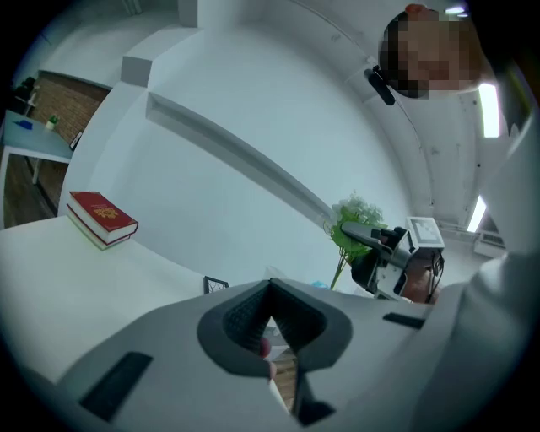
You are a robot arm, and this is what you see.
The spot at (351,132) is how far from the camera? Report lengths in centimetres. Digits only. 105.7
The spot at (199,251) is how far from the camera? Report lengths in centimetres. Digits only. 86.6
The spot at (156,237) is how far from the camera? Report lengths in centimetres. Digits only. 75.2
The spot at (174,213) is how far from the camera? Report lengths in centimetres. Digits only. 78.1
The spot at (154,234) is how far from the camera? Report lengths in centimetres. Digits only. 74.6
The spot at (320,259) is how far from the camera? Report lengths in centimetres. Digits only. 125.0
